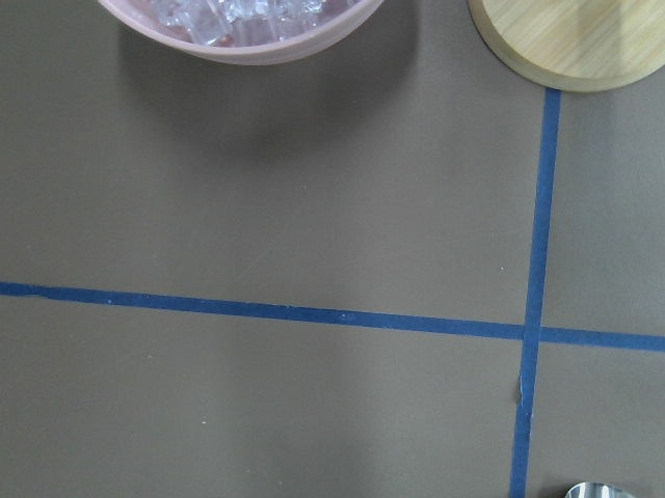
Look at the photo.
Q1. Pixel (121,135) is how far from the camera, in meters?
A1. 0.33

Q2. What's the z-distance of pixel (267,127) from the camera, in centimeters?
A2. 32

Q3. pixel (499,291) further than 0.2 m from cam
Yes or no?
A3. yes

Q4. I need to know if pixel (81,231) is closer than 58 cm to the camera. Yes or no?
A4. yes

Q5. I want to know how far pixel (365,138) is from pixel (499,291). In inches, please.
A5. 5

